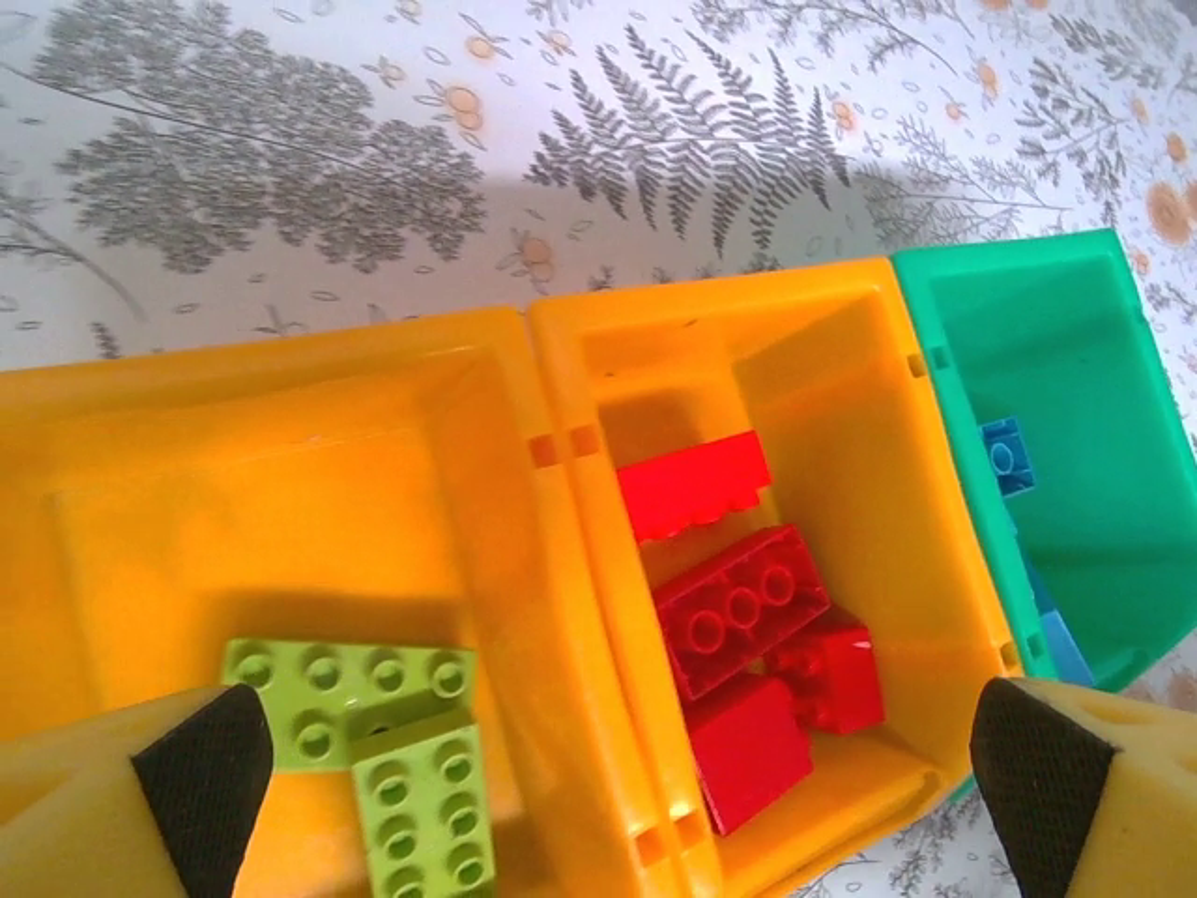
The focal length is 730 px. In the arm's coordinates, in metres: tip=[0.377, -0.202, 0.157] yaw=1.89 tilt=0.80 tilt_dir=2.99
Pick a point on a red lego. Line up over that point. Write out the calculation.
Red lego: at (687, 487)
Where the gripper would land: (432, 673)
Error right in the picture ≈ 0.072 m
Error up in the picture ≈ 0.053 m
Picture right, in the arm's axes = (cos(yaw), sin(yaw)) = (cos(1.89), sin(1.89)) = (-0.314, 0.949)
Picture up, in the arm's axes = (-sin(yaw), cos(yaw)) = (-0.949, -0.314)
Move = error right × picture right + error up × picture up = 0.072 × (-0.314, 0.949) + 0.053 × (-0.949, -0.314) = (-0.073, 0.052) m
Goal = tip + move = (0.377, -0.202) + (-0.073, 0.052) = (0.304, -0.150) m
Distance to move = √((-0.073)² + 0.052²) = 0.090 m
Lined up before the move (within 0.02 m)? 0.090 ≥ 0.02, so no
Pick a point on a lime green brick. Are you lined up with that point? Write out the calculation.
Lime green brick: at (330, 693)
Where the gripper would land: (432, 673)
Error right in the picture ≈ -0.027 m
Error up in the picture ≈ -0.004 m
Picture right, in the arm's axes = (cos(yaw), sin(yaw)) = (cos(1.89), sin(1.89)) = (-0.314, 0.949)
Picture up, in the arm's axes = (-sin(yaw), cos(yaw)) = (-0.949, -0.314)
Move = error right × picture right + error up × picture up = -0.027 × (-0.314, 0.949) + (-0.004) × (-0.949, -0.314) = (0.012, -0.024) m
Goal = tip + move = (0.377, -0.202) + (0.012, -0.024) = (0.389, -0.226) m
Distance to move = √(0.012² + (-0.024)²) = 0.027 m
Lined up (within 0.02 m)? 0.027 ≥ 0.02, so no
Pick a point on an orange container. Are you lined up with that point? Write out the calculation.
Orange container: at (799, 356)
Where the gripper would land: (432, 673)
Error right in the picture ≈ 0.116 m
Error up in the picture ≈ 0.101 m
Picture right, in the arm's axes = (cos(yaw), sin(yaw)) = (cos(1.89), sin(1.89)) = (-0.314, 0.949)
Picture up, in the arm's axes = (-sin(yaw), cos(yaw)) = (-0.949, -0.314)
Move = error right × picture right + error up × picture up = 0.116 × (-0.314, 0.949) + 0.101 × (-0.949, -0.314) = (-0.132, 0.078) m
Goal = tip + move = (0.377, -0.202) + (-0.132, 0.078) = (0.245, -0.124) m
Distance to move = √((-0.132)² + 0.078²) = 0.153 m
Lined up (within 0.02 m)? 0.153 ≥ 0.02, so no
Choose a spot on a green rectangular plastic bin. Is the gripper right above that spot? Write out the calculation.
Green rectangular plastic bin: at (1033, 328)
Where the gripper would land: (432, 673)
Error right in the picture ≈ 0.234 m
Error up in the picture ≈ 0.129 m
Picture right, in the arm's axes = (cos(yaw), sin(yaw)) = (cos(1.89), sin(1.89)) = (-0.314, 0.949)
Picture up, in the arm's axes = (-sin(yaw), cos(yaw)) = (-0.949, -0.314)
Move = error right × picture right + error up × picture up = 0.234 × (-0.314, 0.949) + 0.129 × (-0.949, -0.314) = (-0.196, 0.182) m
Goal = tip + move = (0.377, -0.202) + (-0.196, 0.182) = (0.181, -0.020) m
Distance to move = √((-0.196)² + 0.182²) = 0.267 m
Lined up (within 0.02 m)? 0.267 ≥ 0.02, so no
